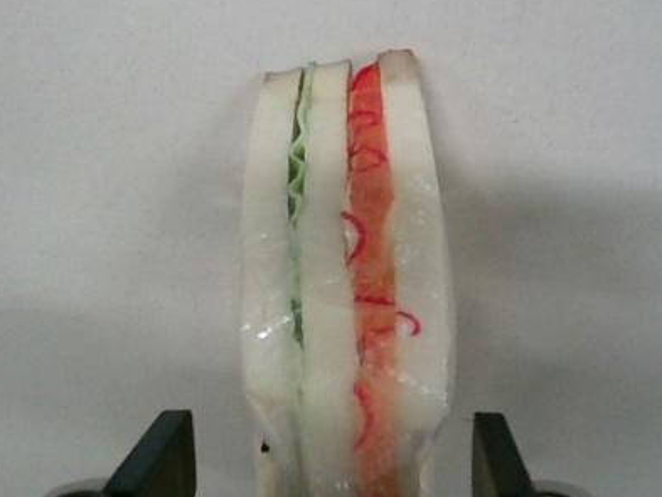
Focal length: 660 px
(1) Is the spot at pixel (293, 278) nearer the camera than the beige tray near (44, 66) is? Answer in JSON.
Solution: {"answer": true}
(2) Is the sandwich near (347, 319) nearer the camera than the spot at pixel (251, 469) is? Answer in JSON.
Solution: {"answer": true}
(3) Is the spot at pixel (479, 464) nearer the camera than the spot at pixel (585, 46) is? Answer in JSON.
Solution: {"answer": true}
(4) Is the spot at pixel (273, 320) nearer the camera than the spot at pixel (632, 125) is? Answer in JSON.
Solution: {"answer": true}
(5) What is the distance between the camera and the spot at pixel (499, 181)? Answer in centimetres. Answer in JSON.
Solution: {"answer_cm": 20.3}
